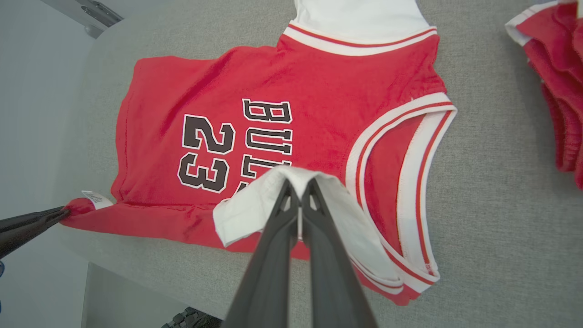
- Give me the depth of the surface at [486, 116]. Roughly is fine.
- Roughly 7 in from the viewpoint.
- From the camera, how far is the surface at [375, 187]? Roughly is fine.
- Maybe 8 in.
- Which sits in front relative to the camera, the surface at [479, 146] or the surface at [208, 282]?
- Pretty sure it's the surface at [479, 146].
